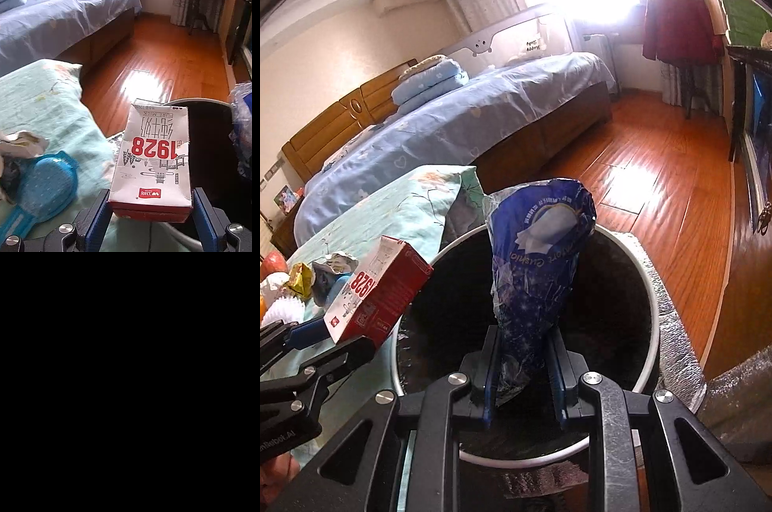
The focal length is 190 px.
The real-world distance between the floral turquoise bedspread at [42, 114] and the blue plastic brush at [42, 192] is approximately 10.9cm.
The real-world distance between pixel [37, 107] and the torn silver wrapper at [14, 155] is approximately 10.8cm.
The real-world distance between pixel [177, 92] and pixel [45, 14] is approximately 79.1cm.
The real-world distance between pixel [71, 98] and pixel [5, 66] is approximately 43.7cm.
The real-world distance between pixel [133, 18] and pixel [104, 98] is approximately 96.2cm.
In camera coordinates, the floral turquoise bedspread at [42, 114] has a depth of 21.1cm.
